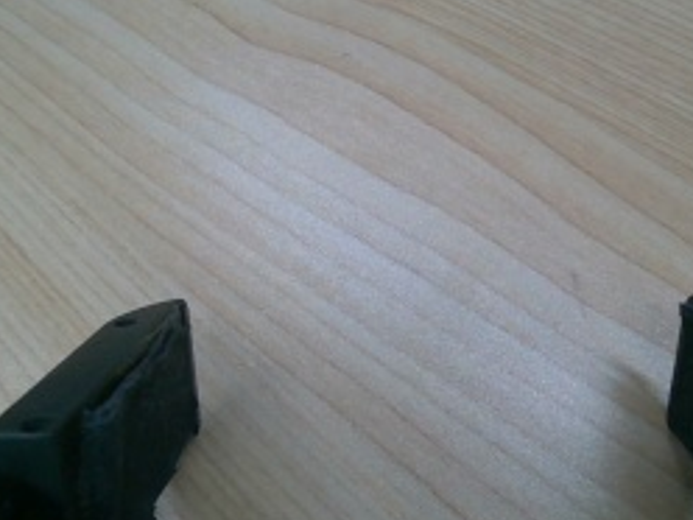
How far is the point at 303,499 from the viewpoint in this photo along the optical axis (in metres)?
0.095

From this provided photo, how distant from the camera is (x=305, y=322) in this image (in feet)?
0.363

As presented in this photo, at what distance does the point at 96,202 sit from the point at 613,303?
0.103 m

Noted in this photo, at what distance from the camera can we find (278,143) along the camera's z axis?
0.437 ft

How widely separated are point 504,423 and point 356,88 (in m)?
0.082

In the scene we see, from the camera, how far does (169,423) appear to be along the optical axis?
76mm

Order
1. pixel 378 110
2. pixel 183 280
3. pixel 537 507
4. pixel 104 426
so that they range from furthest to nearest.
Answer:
pixel 378 110
pixel 183 280
pixel 537 507
pixel 104 426

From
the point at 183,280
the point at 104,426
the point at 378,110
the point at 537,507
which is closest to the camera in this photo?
the point at 104,426

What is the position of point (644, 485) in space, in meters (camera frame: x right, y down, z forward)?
(0.048, 0.036, 0.092)

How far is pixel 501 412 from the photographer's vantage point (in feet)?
0.328

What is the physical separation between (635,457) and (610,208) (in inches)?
1.98

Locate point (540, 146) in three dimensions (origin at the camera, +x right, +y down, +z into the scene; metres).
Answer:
(0.042, -0.024, 0.130)

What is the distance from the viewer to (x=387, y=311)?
4.36 inches

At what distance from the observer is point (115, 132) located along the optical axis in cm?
13.7

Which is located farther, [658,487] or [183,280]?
[183,280]

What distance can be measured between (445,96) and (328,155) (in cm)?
3.1

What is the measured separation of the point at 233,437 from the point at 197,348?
1.8 cm

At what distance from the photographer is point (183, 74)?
14.6 cm

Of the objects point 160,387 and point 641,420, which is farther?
point 641,420

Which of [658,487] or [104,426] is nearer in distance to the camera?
[104,426]

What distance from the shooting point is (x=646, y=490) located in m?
0.092

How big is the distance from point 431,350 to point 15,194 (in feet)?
0.298

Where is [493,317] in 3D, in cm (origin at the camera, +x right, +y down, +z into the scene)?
(2.7, 1.0, 10.9)
